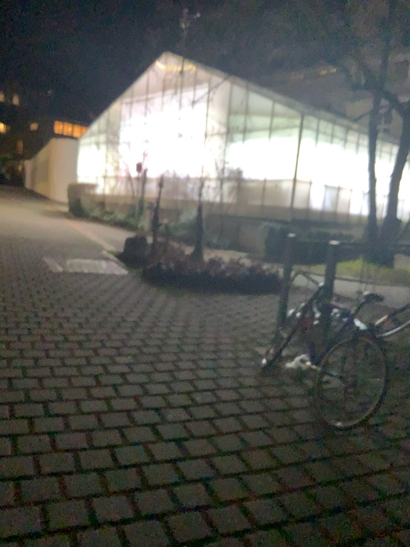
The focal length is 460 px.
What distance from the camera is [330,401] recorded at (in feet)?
11.5

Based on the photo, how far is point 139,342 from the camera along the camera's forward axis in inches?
172

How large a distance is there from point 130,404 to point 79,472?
0.80m

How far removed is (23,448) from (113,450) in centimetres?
47

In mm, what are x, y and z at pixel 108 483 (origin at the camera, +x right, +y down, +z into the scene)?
(-464, 1049, 2246)

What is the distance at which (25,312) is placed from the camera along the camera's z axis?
478cm

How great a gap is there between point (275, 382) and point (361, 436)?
86cm

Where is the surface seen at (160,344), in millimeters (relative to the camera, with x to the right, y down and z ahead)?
(-419, 727, 4383)

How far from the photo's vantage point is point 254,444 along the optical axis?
278 centimetres

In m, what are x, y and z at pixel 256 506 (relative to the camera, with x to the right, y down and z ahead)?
(0.25, 1.15, 2.23)

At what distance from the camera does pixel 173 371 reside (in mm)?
3736

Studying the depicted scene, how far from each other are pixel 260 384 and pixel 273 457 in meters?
1.02

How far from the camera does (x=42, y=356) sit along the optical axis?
369cm

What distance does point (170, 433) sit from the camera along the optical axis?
277 cm

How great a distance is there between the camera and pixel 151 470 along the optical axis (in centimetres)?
239

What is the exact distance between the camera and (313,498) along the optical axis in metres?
2.35
